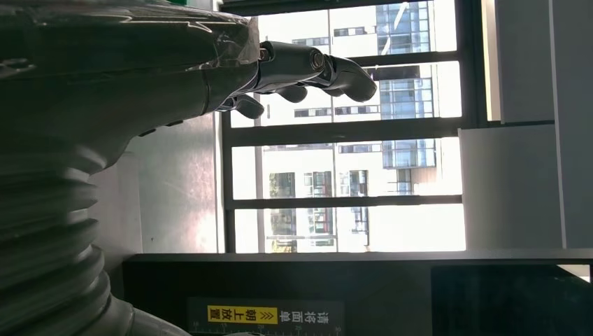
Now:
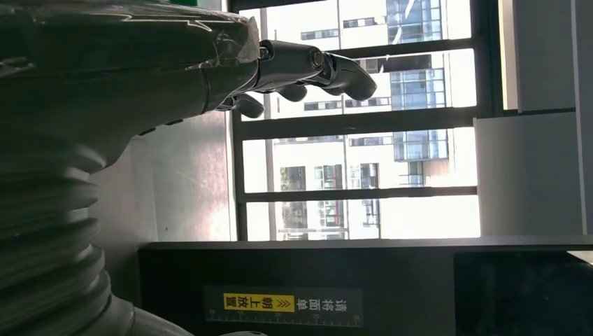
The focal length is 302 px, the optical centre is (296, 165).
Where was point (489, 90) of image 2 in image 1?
[473, 102]
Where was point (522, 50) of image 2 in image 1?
[505, 64]
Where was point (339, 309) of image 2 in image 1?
[321, 321]
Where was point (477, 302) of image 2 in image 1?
[453, 314]
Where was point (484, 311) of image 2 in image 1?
[459, 322]
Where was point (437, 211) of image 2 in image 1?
[423, 219]
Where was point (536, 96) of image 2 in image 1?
[518, 108]
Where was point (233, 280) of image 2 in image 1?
[218, 292]
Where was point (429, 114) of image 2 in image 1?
[416, 124]
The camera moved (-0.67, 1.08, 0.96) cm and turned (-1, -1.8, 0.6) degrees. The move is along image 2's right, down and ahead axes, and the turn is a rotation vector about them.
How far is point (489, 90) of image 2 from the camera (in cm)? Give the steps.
Match in image 1: (473, 102)
Lens distortion: small
Corrected for the turn = (473, 102) rotated by (1, 1.8, -0.6) degrees = (486, 93)
Shift in x = 486 - 489 = -3 px, too small to triangulate
Depth by eye ≈ 171.3 cm
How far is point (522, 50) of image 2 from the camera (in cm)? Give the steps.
Match in image 1: (505, 64)
Lens distortion: small
Corrected for the turn = (505, 64) rotated by (1, 1.8, -0.6) degrees = (520, 53)
Shift in y = 53 - 50 = 3 px, too small to triangulate
Depth by eye ≈ 155.2 cm
